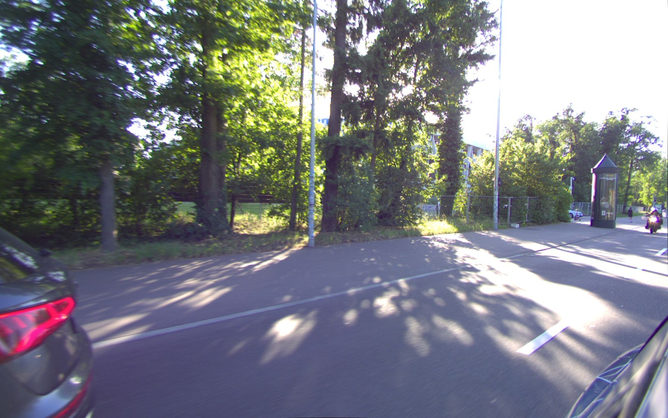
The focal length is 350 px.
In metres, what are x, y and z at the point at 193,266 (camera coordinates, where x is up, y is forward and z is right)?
(-1.39, 8.11, -3.19)

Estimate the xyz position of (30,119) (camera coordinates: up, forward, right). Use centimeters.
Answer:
(190, 799, -691)

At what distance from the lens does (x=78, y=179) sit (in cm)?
820

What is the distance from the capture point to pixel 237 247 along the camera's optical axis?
34.7 ft

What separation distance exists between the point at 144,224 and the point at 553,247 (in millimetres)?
15829

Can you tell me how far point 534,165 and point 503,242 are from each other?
728 inches

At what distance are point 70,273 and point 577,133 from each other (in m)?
72.0

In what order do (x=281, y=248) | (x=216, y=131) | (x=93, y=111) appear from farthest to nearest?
1. (x=216, y=131)
2. (x=281, y=248)
3. (x=93, y=111)

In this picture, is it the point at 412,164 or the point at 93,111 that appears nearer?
the point at 93,111

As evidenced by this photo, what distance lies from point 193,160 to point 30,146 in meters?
5.95

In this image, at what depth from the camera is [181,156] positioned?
14137 millimetres

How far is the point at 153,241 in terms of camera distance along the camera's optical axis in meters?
11.1

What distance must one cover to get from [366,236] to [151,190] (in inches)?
329

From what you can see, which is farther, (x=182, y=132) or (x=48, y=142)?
(x=182, y=132)

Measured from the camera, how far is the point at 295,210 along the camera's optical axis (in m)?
15.8

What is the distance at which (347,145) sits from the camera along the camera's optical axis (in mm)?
13218

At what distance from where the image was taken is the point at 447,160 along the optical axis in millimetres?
24881

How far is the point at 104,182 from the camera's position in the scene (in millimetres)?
8699

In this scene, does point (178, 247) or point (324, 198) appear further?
point (324, 198)

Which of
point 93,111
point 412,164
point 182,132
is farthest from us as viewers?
point 412,164

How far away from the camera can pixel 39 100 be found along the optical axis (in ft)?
24.9

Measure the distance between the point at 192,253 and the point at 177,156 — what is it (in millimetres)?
5705

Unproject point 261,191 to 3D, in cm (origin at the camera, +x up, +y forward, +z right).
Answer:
(61, 1627, -322)
